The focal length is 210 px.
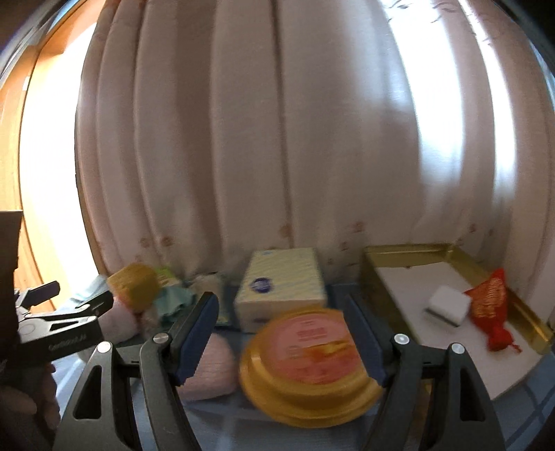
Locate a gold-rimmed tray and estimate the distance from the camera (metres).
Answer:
(398, 253), 0.314 metres

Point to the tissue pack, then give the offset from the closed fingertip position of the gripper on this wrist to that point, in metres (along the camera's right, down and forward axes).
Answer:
(280, 284), offset (0.000, 0.014, 0.100)

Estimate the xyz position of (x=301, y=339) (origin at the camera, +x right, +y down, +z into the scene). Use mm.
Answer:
(17, 79, 154)

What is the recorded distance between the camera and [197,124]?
236mm

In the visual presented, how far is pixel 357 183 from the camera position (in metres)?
0.27

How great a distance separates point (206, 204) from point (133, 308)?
0.17 meters

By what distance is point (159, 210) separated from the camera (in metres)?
0.28

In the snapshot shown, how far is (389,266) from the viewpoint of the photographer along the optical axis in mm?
323

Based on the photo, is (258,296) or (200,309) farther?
(258,296)

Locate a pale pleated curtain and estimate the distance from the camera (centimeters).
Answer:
[278, 139], 25.1 centimeters

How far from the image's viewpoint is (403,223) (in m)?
0.29

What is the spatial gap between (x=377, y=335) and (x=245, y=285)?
7.05 inches

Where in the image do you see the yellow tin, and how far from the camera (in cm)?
[305,364], 13.0 cm

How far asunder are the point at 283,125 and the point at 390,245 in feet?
0.79

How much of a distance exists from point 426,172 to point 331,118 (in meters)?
0.16

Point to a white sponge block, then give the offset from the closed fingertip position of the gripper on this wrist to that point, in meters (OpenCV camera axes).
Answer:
(447, 305), offset (0.200, 0.044, 0.060)

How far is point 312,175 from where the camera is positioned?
0.27 meters

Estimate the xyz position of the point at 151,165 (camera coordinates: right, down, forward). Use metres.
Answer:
(-0.174, -0.099, 0.238)

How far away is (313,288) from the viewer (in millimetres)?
221

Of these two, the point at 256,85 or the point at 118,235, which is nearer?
the point at 256,85

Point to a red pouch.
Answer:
(490, 305)

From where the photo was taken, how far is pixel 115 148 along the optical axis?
230mm
